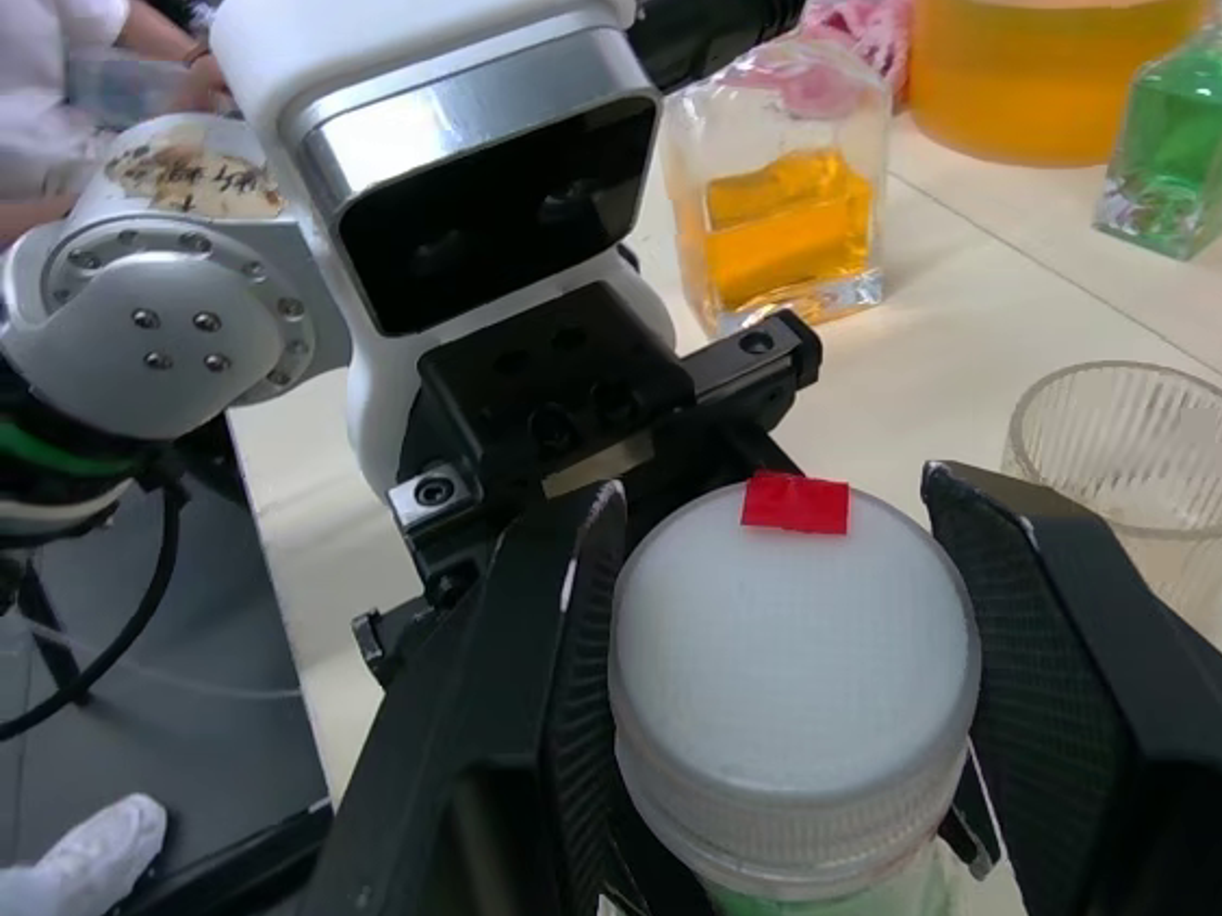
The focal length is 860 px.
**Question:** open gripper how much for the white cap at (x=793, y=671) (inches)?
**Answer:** 1.4 inches

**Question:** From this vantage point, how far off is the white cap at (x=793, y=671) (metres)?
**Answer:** 0.081 metres

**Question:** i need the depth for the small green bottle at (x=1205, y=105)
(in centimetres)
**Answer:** 39.6 centimetres

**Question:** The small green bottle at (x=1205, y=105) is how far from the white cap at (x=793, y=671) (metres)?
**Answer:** 0.431 metres

